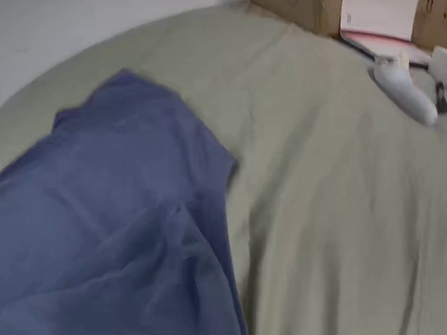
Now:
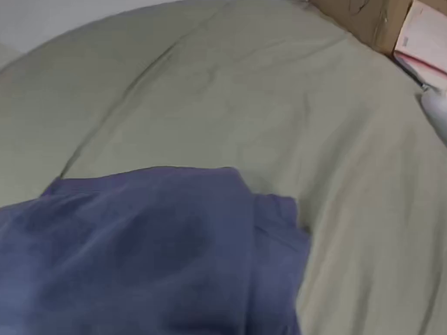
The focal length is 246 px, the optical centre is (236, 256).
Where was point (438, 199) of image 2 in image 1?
[406, 176]
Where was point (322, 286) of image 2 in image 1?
[285, 300]
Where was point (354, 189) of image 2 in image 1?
[308, 191]
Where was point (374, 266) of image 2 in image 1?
[339, 267]
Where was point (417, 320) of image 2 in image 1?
[398, 312]
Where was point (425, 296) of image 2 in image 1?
[404, 285]
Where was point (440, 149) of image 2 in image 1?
[402, 122]
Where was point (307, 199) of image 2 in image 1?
[257, 214]
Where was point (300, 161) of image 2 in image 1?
[249, 176]
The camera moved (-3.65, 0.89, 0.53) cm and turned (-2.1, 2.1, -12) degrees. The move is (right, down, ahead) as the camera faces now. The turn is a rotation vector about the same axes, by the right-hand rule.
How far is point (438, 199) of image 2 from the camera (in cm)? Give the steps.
In image 1: (406, 176)
Lens distortion: too large to triangulate
Estimated depth ~ 19.1 cm
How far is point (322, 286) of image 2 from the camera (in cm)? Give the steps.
In image 1: (285, 300)
Lens distortion: small
With the camera's turn undone = (285, 300) rotated by (2.1, -2.1, 12) degrees = (266, 299)
Parallax in x = 266 - 322 = -56 px
Pixels from centre = 266 - 236 = 30 px
Depth = (focal length * move right - pixels from centre * move ahead) / parallax = (246 * (-3.65) - 30 * 0.53) / (-56) = (-897.9 - 15.9) / (-56) = -913.8 / (-56) = 16.3 cm
